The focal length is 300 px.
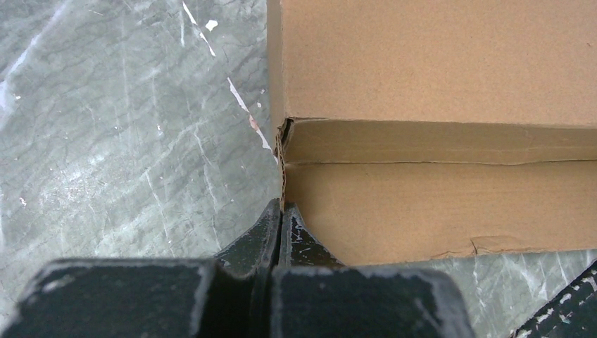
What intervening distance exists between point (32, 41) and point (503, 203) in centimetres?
29.0

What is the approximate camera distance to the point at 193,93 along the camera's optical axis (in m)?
0.179

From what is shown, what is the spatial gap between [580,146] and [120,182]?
24.9 cm

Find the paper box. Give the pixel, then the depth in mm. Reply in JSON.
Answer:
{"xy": [436, 70], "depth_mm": 134}

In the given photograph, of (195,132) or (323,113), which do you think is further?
(195,132)

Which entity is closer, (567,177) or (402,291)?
(402,291)

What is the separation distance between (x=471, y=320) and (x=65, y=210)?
23.3 centimetres

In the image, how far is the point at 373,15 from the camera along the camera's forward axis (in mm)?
135

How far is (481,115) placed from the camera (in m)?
0.133

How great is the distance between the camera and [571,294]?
18.7 cm

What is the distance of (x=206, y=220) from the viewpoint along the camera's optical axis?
16.6 cm

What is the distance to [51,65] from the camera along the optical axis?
0.559 feet

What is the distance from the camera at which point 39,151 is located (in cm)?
16.1

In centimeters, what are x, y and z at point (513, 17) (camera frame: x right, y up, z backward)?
(10.3, 7.4, -14.4)

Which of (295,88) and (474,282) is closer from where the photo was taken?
(295,88)

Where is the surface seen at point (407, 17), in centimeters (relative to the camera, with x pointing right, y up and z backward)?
(5.0, 7.0, -13.6)

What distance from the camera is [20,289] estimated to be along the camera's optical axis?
0.147m

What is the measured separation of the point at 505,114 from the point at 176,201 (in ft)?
0.549
